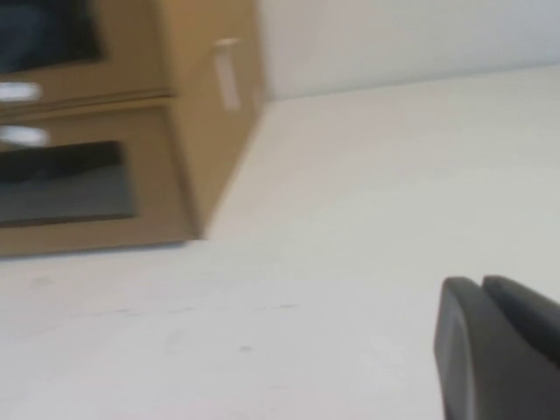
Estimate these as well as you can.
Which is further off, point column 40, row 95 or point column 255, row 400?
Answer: Point column 40, row 95.
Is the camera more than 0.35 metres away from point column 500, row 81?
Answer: Yes.
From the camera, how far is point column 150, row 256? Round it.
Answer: 0.49 metres.
